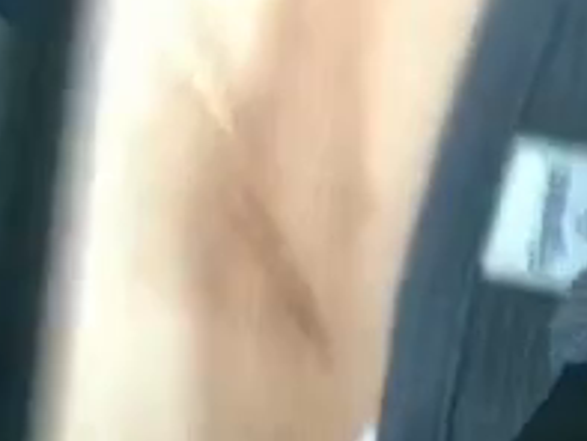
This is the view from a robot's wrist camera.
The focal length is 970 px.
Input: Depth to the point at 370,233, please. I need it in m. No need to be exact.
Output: About 0.18 m
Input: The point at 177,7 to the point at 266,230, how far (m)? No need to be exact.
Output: About 0.05 m
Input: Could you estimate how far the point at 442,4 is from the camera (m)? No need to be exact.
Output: About 0.18 m
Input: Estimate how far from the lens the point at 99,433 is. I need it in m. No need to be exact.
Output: About 0.20 m
